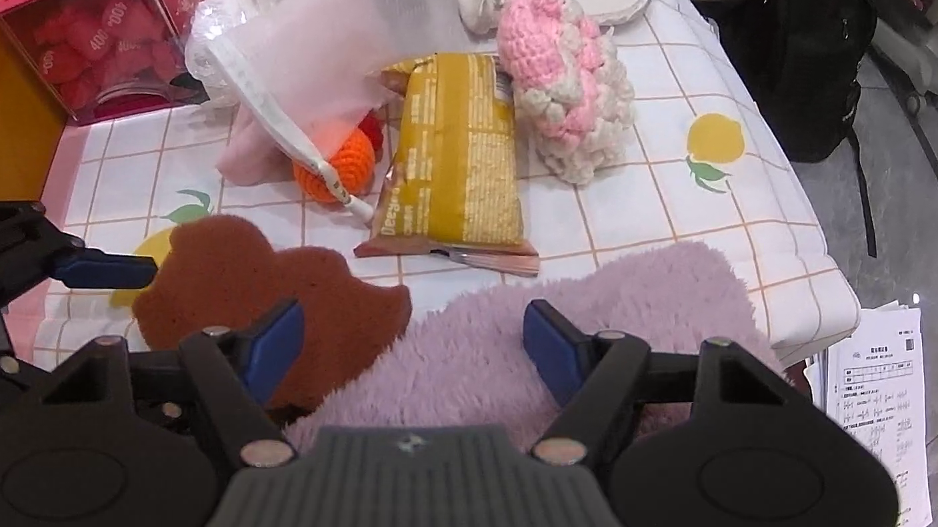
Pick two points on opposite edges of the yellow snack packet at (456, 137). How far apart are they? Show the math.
True size ≈ 9.4 cm
Edge pixels: (452, 244), (460, 53)
Size in pixels = √((460 - 452)² + (244 - 53)²) = 191 px
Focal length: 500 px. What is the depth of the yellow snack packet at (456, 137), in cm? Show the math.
Depth = focal length · true size / size in pixels = 500 · 9.4 / 191 = 24.6 cm
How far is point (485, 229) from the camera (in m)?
0.225
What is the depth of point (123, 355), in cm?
7.5
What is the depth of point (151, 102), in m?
0.304
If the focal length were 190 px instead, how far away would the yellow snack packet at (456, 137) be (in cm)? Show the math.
Depth = focal length · true size / size in pixels = 190 · 9.4 / 191 = 9.4 cm
